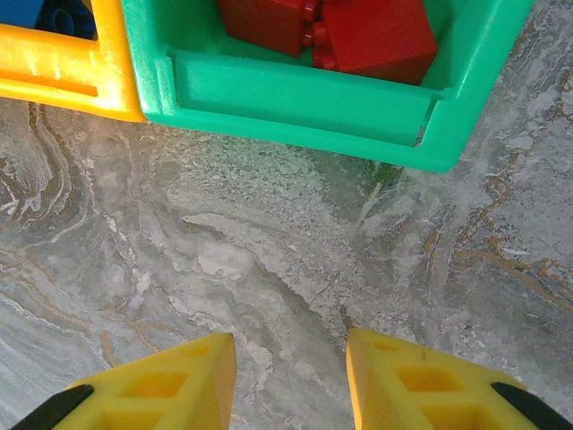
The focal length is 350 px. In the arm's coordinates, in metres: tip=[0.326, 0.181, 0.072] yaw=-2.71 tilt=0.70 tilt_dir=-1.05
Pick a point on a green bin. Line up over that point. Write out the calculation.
Green bin: pixel (203, 80)
Going straight down, the gripper lands at: (301, 332)
Error right in the image ≈ -0.030 m
Error up in the image ≈ 0.090 m
Image right, in the arm's axes = (cos(yaw), sin(yaw)) = (cos(-2.71), sin(-2.71)) = (-0.908, -0.418)
Image up, in the arm's axes = (-sin(yaw), cos(yaw)) = (0.418, -0.908)
Move = error right * image right + error up * image up = -0.030 * (-0.908, -0.418) + 0.090 * (0.418, -0.908) = (0.065, -0.069) m
New position = tip + move = (0.326, 0.181) + (0.065, -0.069) = (0.391, 0.112) m
Distance to move = sqrt(0.065^2 + (-0.069)^2) = 0.095 m
Lined up before moving (within 0.02 m)? 0.095 >= 0.02, so no
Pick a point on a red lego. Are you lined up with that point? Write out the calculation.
Red lego: pixel (380, 39)
Going straight down, the gripper lands at: (301, 332)
Error right in the image ≈ 0.035 m
Error up in the image ≈ 0.109 m
Image right, in the arm's axes = (cos(yaw), sin(yaw)) = (cos(-2.71), sin(-2.71)) = (-0.908, -0.418)
Image up, in the arm's axes = (-sin(yaw), cos(yaw)) = (0.418, -0.908)
Move = error right * image right + error up * image up = 0.035 * (-0.908, -0.418) + 0.109 * (0.418, -0.908) = (0.014, -0.114) m
New position = tip + move = (0.326, 0.181) + (0.014, -0.114) = (0.340, 0.067) m
Distance to move = sqrt(0.014^2 + (-0.114)^2) = 0.115 m
Lined up (within 0.02 m)? 0.115 >= 0.02, so no
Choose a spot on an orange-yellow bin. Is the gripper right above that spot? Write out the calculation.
Orange-yellow bin: pixel (55, 69)
Going straight down, the gripper lands at: (301, 332)
Error right in the image ≈ -0.091 m
Error up in the image ≈ 0.101 m
Image right, in the arm's axes = (cos(yaw), sin(yaw)) = (cos(-2.71), sin(-2.71)) = (-0.908, -0.418)
Image up, in the arm's axes = (-sin(yaw), cos(yaw)) = (0.418, -0.908)
Move = error right * image right + error up * image up = -0.091 * (-0.908, -0.418) + 0.101 * (0.418, -0.908) = (0.125, -0.054) m
New position = tip + move = (0.326, 0.181) + (0.125, -0.054) = (0.451, 0.127) m
Distance to move = sqrt(0.125^2 + (-0.054)^2) = 0.136 m
Lined up (within 0.02 m)? 0.136 >= 0.02, so no
